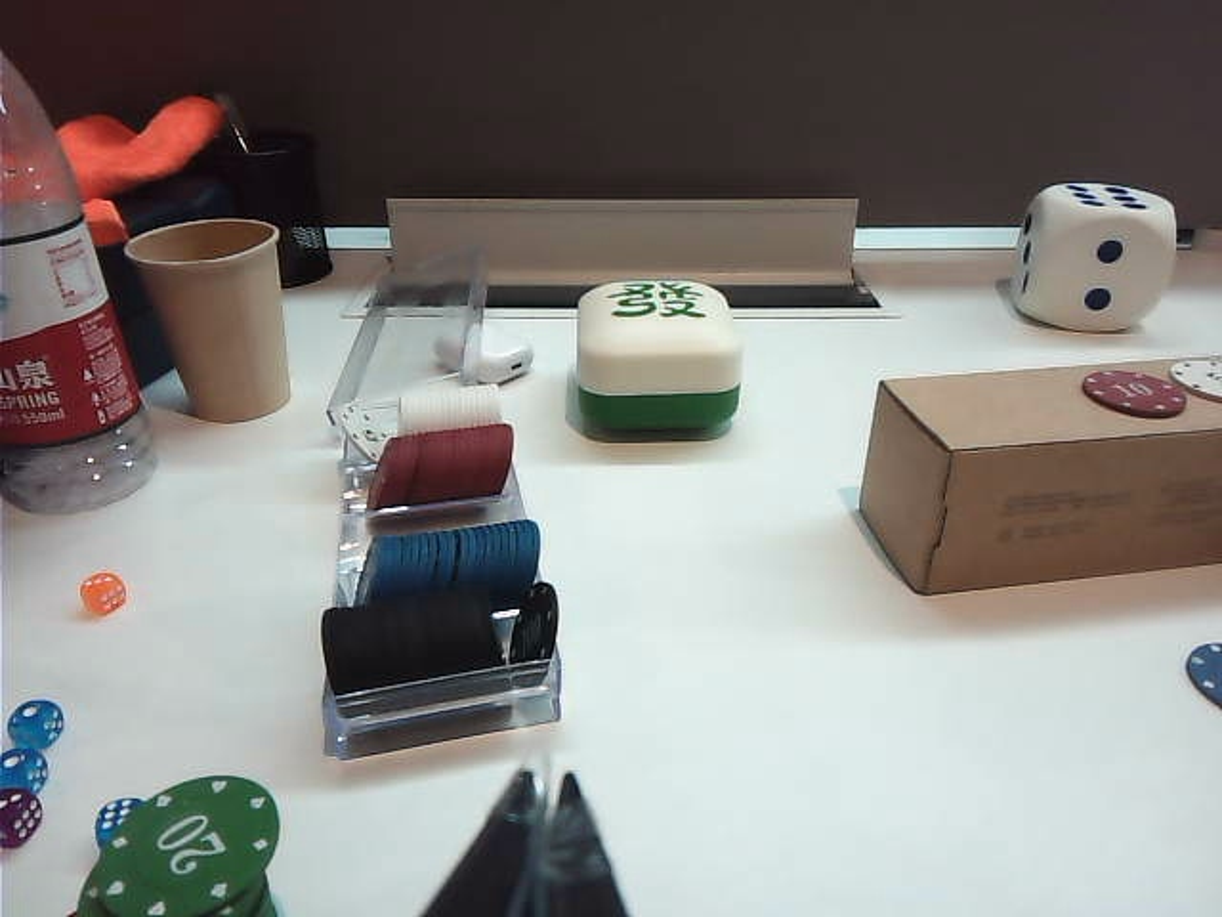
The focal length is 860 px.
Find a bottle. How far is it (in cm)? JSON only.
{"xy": [58, 363], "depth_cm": 37.0}
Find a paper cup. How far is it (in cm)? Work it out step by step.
Pixel: (212, 316)
Endpoints: (201, 220), (215, 422)
Apparent size = sqrt((215 - 201)**2 + (422 - 220)**2) = 202 px
Real size ~ 10.9 cm
Depth = focal length * real size / apparent size = 860 * 10.9 / 202 = 46.4 cm
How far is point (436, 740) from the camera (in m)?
0.29
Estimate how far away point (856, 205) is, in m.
0.68
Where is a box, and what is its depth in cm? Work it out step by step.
Pixel: (1041, 480)
Endpoints: (1034, 369), (1049, 580)
Apparent size = sqrt((1049 - 1034)**2 + (580 - 369)**2) = 212 px
Real size ~ 9.0 cm
Depth = focal length * real size / apparent size = 860 * 9.0 / 212 = 36.5 cm
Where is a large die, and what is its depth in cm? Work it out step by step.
Pixel: (1093, 253)
Endpoints: (1085, 330), (1104, 184)
Apparent size = sqrt((1104 - 1085)**2 + (330 - 184)**2) = 147 px
Real size ~ 9.8 cm
Depth = focal length * real size / apparent size = 860 * 9.8 / 147 = 57.3 cm
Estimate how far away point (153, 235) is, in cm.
45.7
